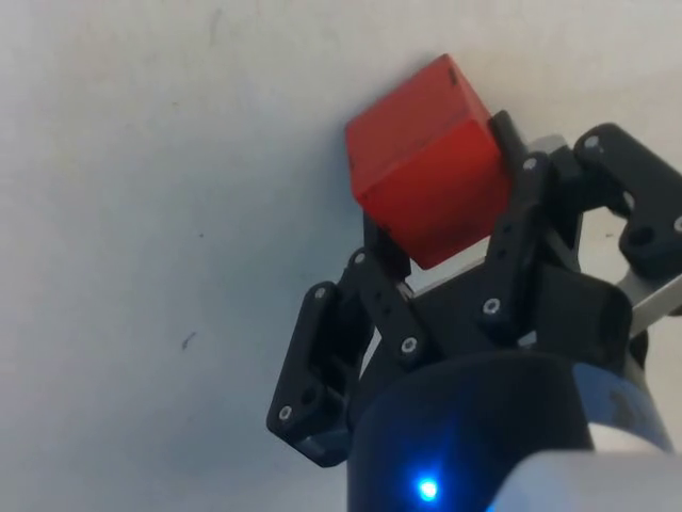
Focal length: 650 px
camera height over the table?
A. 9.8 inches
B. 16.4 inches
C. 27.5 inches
A. 9.8 inches
